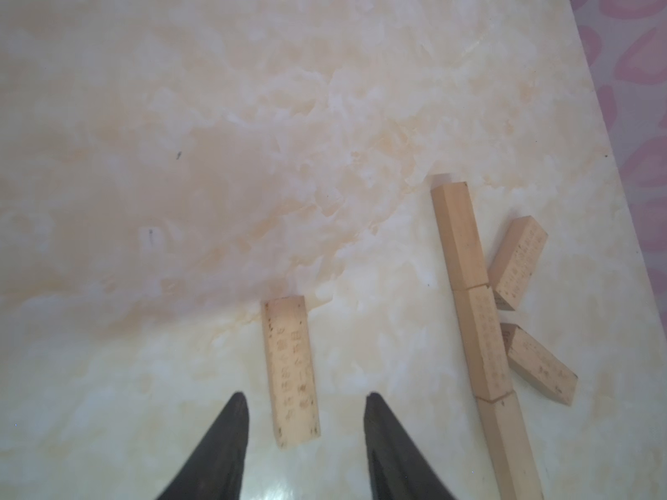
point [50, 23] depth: 0.140 metres
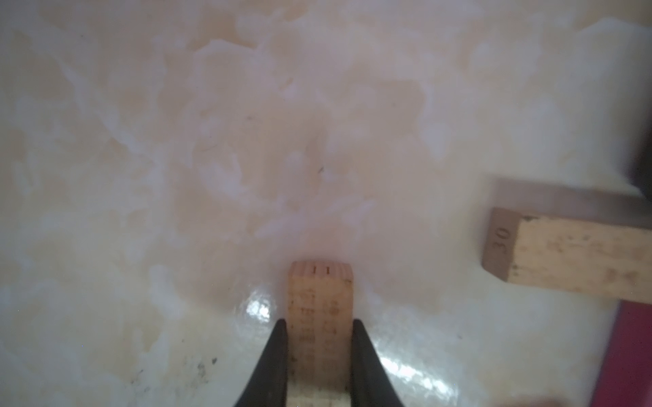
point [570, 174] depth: 0.091 metres
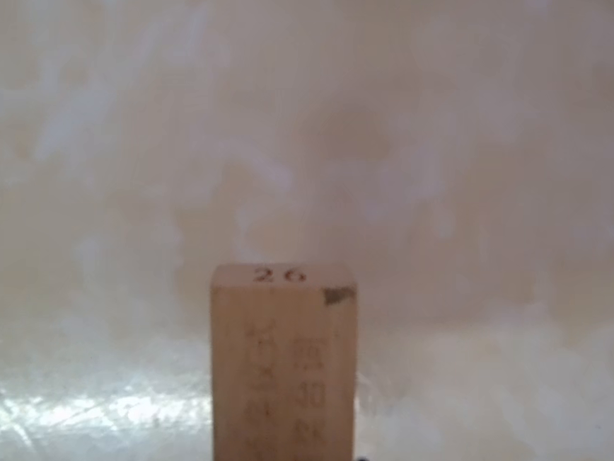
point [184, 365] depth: 0.126 metres
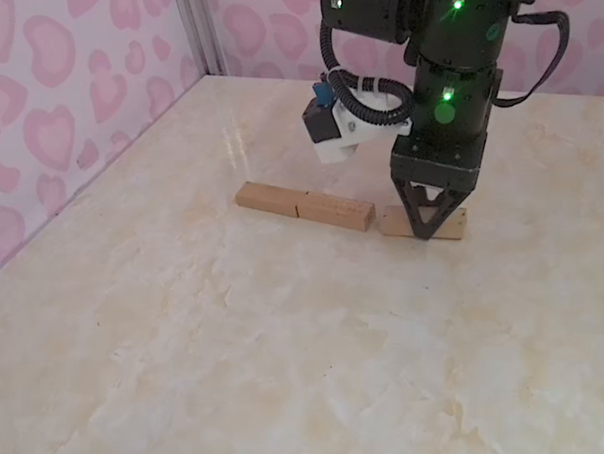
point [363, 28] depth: 0.409 metres
